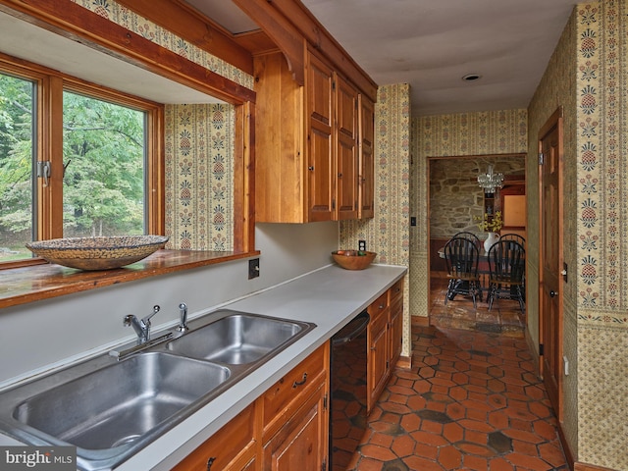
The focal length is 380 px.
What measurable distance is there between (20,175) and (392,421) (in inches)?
95.4

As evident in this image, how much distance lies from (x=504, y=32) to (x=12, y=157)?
2.63 metres

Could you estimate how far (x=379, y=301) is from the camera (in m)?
2.50

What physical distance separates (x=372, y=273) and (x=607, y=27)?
204cm

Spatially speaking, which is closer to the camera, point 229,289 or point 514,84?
point 229,289

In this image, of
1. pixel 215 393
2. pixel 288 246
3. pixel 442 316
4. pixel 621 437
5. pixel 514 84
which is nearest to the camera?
pixel 215 393

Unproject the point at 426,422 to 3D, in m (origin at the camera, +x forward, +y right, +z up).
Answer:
(2.49, 0.73, -1.21)

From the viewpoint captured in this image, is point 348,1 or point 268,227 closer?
point 348,1

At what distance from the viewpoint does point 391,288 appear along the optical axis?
279cm

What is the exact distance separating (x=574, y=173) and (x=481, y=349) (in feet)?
7.49

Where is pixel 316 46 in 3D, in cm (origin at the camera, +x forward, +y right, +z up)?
(221, 1, 109)

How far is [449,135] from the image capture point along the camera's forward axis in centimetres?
442

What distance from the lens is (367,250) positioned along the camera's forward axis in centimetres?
351

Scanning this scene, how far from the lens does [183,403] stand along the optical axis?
1275mm

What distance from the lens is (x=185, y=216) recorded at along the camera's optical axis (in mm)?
2211

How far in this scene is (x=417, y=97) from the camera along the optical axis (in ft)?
12.2

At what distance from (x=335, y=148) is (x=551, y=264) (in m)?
1.72

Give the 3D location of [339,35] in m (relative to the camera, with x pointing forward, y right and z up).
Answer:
(2.34, 0.15, 1.22)

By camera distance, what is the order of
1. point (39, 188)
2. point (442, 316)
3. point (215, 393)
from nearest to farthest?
1. point (215, 393)
2. point (39, 188)
3. point (442, 316)

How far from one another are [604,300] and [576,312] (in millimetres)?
140

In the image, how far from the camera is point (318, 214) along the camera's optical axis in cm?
232

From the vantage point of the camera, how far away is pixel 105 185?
188 centimetres
